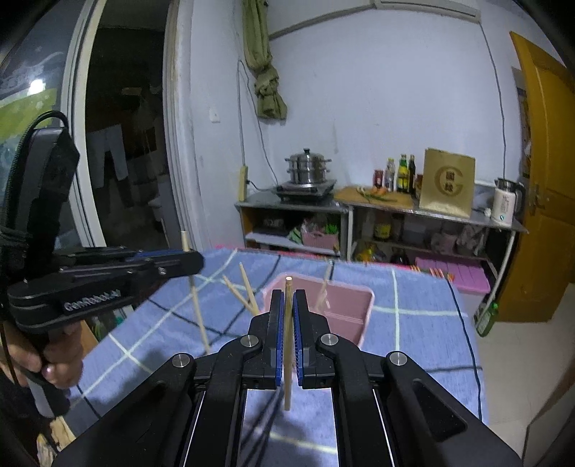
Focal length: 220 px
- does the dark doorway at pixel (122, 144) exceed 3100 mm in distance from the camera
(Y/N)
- N
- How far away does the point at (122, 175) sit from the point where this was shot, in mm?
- 2009 mm
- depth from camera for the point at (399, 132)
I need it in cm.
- 121.7 cm
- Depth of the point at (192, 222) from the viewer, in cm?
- 124.8 cm
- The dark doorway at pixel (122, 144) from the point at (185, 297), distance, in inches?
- 99.3 in
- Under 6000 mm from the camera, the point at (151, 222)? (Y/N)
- Y
